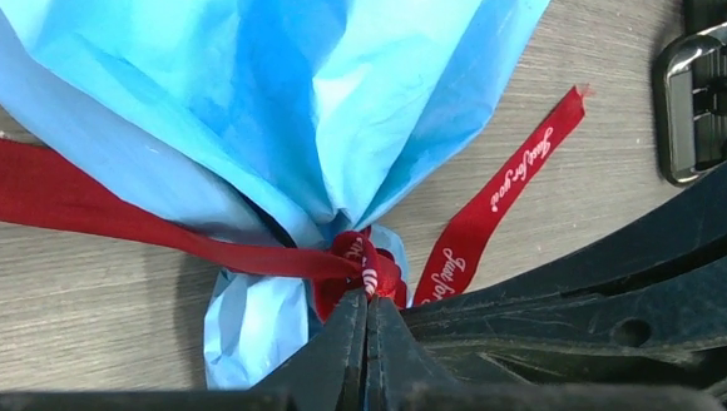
1. The spot at pixel <661, 366>: more than 60 mm from the lens or not?
Yes.
2. Work out how far the spot at pixel <638, 191> is from the camera's viewpoint.
460 mm.
3. How much is the distance from the ribbon at pixel <5, 173> to the spot at pixel <331, 338>?
131 mm.
4. Estimate how far from the lens the ribbon at pixel <5, 173> is.
172 mm.
5. Of the two, the spot at pixel <470, 231> and the spot at pixel <331, 338>, which is closest to the camera?
The spot at pixel <331, 338>.
6. I want to know how far the spot at pixel <263, 142> is from the camera.
165 mm.
7. Estimate the distance between the camera and the spot at pixel <224, 50>.
160 mm.
8. How far is the spot at pixel <263, 142> away from the spot at pixel <224, 50>?
28 mm.
